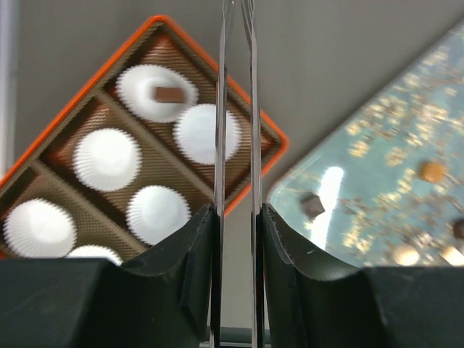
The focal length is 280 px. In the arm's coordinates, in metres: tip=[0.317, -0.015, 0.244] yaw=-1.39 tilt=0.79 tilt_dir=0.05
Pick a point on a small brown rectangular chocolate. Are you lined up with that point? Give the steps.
Small brown rectangular chocolate: pixel (170, 93)
Where the gripper would land if lowered vertically: (217, 174)
Gap right in the image ≈ -0.055 m
Gap up in the image ≈ 0.096 m
Image right, in the arm's axes = (cos(yaw), sin(yaw)) = (cos(-1.39), sin(-1.39)) = (0.180, -0.984)
Image up, in the arm's axes = (-sin(yaw), cos(yaw)) = (0.984, 0.180)
Move = gap right · image right + gap up · image up = -0.055 · (0.180, -0.984) + 0.096 · (0.984, 0.180) = (0.085, 0.071) m
New position = tip + move = (0.317, -0.015) + (0.085, 0.071) = (0.402, 0.056) m
Length of the move = √(0.085² + 0.071²) = 0.111 m
Lined up (within 0.02 m)? 0.111 ≥ 0.02, so no
